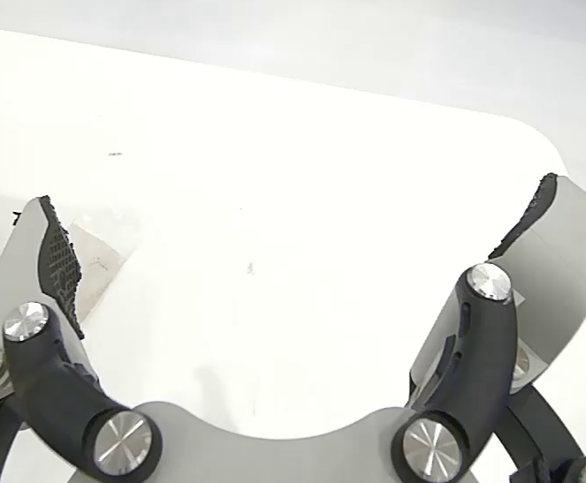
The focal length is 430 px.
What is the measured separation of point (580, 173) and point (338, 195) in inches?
56.13

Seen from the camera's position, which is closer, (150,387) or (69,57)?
(150,387)

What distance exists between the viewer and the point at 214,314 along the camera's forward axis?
0.30 meters

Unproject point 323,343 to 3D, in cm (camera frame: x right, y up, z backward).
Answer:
(1.6, -6.7, -30.0)

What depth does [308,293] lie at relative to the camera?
1.039 feet

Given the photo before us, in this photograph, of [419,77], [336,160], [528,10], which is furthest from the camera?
[528,10]

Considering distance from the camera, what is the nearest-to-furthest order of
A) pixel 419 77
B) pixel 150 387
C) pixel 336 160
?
pixel 150 387 < pixel 336 160 < pixel 419 77

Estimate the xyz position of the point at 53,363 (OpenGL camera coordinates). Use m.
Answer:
(-0.041, -0.020, -0.076)

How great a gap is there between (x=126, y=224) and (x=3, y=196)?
3.89 inches

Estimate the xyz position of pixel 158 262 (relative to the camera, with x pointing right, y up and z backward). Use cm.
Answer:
(-10.0, -1.5, -31.3)

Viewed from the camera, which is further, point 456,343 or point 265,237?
point 265,237

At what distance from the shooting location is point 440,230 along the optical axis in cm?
36.1

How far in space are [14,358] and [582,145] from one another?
183.3 centimetres

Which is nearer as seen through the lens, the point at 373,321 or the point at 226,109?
the point at 373,321

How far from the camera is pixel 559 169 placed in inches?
16.35

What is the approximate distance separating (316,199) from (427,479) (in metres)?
0.31

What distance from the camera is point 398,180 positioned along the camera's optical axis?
1.258 ft

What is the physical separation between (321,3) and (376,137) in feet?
5.46

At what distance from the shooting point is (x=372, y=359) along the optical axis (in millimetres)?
298

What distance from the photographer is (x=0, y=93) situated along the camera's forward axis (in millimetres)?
375

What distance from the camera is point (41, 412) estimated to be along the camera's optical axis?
70mm

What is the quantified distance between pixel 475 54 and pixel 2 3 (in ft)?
6.40

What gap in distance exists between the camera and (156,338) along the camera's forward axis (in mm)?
287
